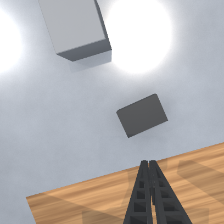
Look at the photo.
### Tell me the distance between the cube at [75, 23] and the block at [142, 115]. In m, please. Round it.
Best guess: 0.09 m.

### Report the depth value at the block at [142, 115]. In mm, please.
Approximately 174 mm.

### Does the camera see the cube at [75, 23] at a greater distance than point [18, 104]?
no

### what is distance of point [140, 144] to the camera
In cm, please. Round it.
Point [140, 144] sits about 20 cm away.

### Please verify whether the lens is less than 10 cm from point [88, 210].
no

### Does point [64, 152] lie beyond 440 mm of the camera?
no

